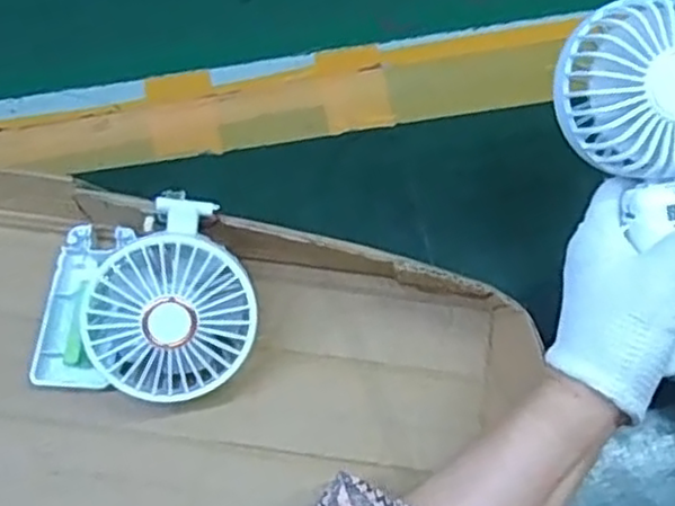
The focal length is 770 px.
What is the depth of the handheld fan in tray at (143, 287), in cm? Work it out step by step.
Edge pixels: (43, 312), (258, 312)
Physical size: about 12.0 cm
Size in the image = 258 - 43 = 215 px
Distance from the camera = focal length * physical size / size in the image = 770 * 12.0 / 215 = 43.0 cm
